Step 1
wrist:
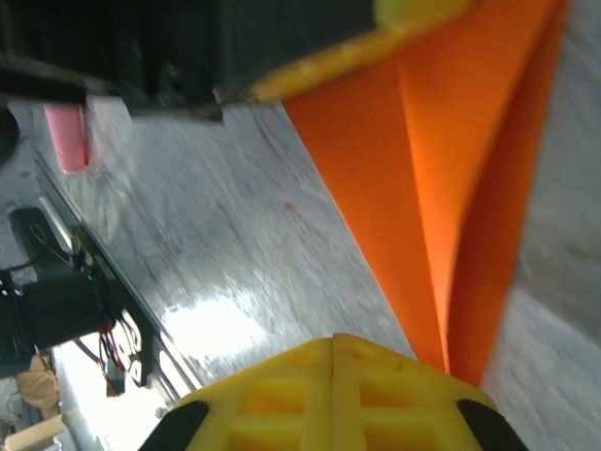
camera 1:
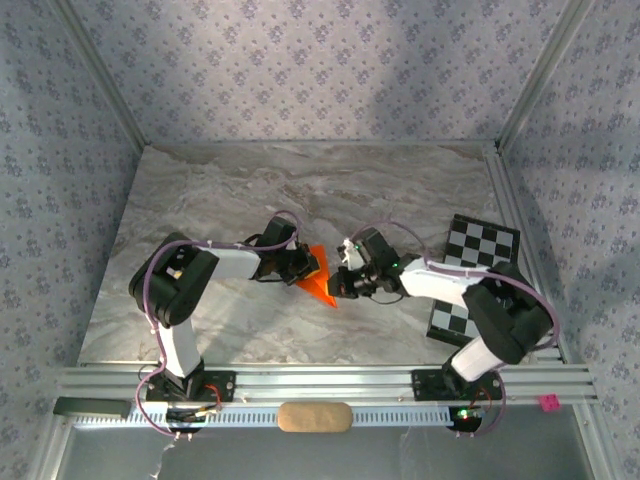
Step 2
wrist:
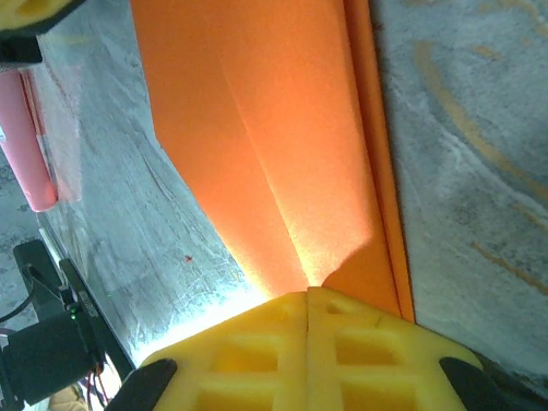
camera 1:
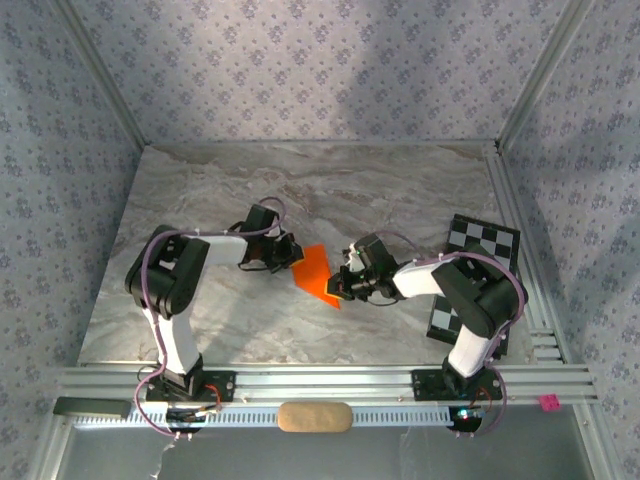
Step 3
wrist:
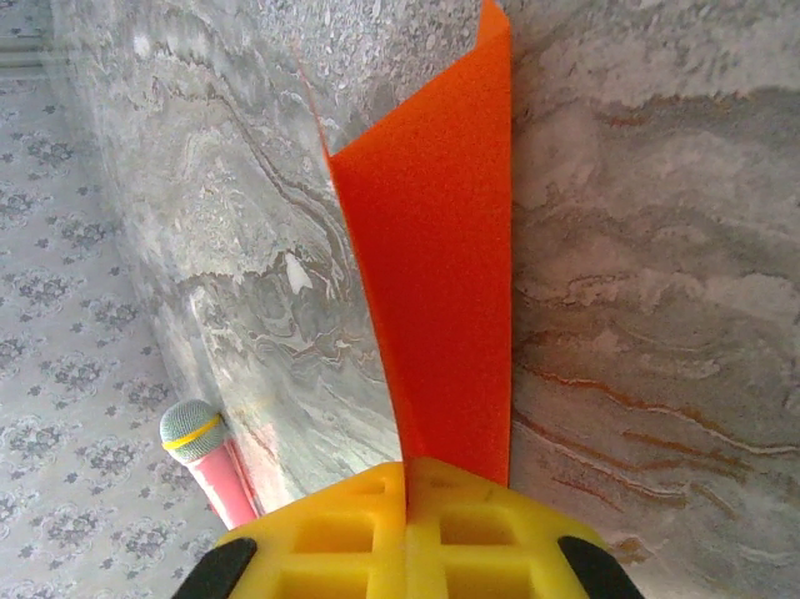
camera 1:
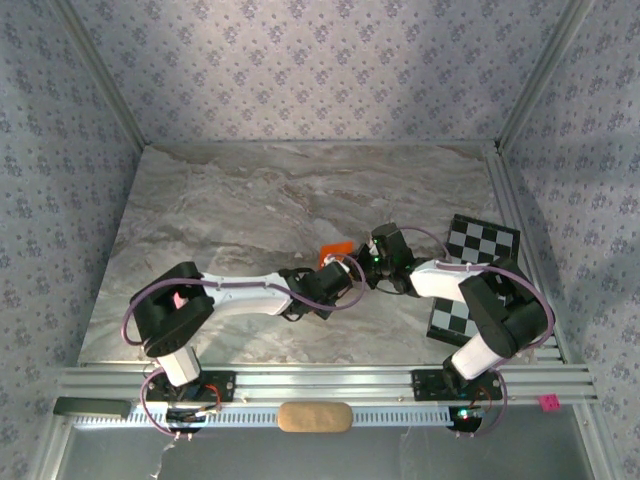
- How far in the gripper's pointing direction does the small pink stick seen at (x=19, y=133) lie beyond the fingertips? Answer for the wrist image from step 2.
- about 26.0 centimeters
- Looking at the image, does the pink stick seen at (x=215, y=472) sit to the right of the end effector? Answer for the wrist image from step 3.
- no
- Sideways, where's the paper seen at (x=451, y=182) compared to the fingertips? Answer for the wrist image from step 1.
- 3.4 centimeters right
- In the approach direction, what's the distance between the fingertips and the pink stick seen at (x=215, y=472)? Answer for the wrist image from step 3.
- about 26.1 centimeters
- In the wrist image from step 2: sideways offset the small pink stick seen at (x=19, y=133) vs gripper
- 24.0 centimeters left
